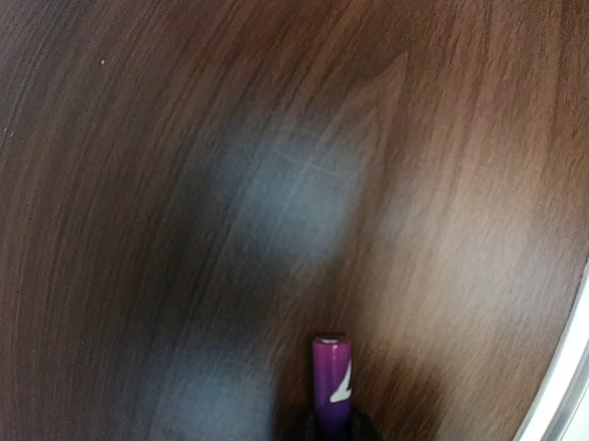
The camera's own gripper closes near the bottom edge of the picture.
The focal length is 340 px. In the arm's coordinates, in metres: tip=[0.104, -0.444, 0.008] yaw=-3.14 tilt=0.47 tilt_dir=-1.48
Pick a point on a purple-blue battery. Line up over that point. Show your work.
Purple-blue battery: pixel (332, 349)
Where the gripper would land: (334, 426)
Error right in the picture ≈ 0.000 m
Error up in the picture ≈ 0.027 m
Picture right, in the arm's axes = (cos(yaw), sin(yaw)) = (cos(-3.14), sin(-3.14)) = (-1.000, -0.002)
Picture up, in the arm's axes = (-sin(yaw), cos(yaw)) = (0.002, -1.000)
Move = error right * picture right + error up * picture up = 0.000 * (-1.000, -0.002) + 0.027 * (0.002, -1.000) = (0.000, -0.027) m
New position = tip + move = (0.104, -0.444) + (0.000, -0.027) = (0.104, -0.471) m
Length of the move = sqrt(0.000^2 + (-0.027)^2) = 0.027 m
Lined up before moving (within 0.02 m)? 0.027 >= 0.02, so no
